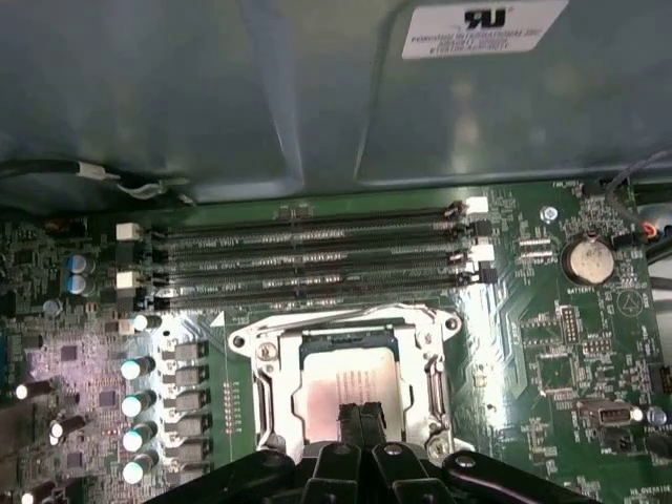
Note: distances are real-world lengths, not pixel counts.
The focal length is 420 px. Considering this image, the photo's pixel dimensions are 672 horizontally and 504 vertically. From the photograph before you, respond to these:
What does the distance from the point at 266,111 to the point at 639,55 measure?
0.095m

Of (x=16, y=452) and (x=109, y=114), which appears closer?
(x=109, y=114)

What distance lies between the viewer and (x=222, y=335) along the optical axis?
0.185 m

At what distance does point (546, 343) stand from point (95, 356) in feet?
0.666

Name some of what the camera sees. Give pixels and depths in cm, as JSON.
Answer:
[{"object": "green motherboard", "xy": [546, 347], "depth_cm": 18.8}, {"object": "metal-framed socket", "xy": [261, 379], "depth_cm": 17.9}, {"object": "cpu", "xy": [333, 392], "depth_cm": 17.6}]

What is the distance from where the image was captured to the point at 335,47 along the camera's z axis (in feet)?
0.293

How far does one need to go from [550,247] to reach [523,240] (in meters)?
0.013

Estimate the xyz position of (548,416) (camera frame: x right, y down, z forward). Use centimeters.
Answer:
(9.5, 7.1, 18.4)

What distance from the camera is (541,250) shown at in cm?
19.3

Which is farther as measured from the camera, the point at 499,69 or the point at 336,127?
the point at 336,127

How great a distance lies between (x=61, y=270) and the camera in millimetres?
188

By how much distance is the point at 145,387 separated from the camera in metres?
0.182

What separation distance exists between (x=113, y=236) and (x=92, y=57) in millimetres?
118

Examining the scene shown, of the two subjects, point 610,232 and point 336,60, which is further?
point 610,232

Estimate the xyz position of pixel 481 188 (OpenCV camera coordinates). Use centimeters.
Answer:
(6.9, -3.3, 19.6)

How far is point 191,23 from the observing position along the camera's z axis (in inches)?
3.13

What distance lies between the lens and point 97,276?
187 millimetres

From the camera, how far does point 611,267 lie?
187 millimetres
